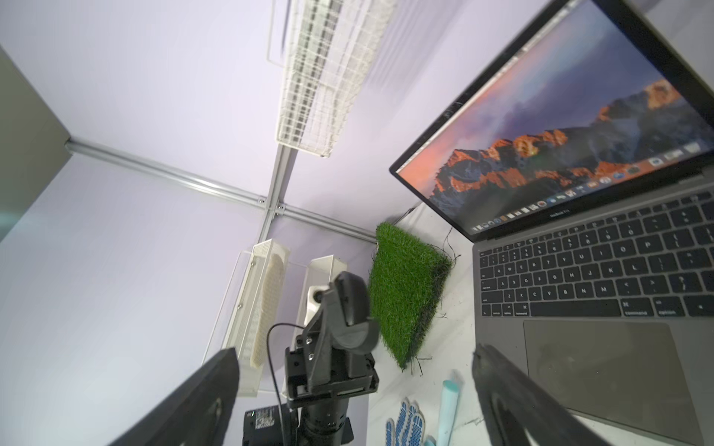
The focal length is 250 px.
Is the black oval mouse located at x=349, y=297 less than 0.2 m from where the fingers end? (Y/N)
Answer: Y
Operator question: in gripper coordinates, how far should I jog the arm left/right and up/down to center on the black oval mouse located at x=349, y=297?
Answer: 0.004 m to the left / 0.059 m down
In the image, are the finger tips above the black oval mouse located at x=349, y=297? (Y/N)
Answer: N
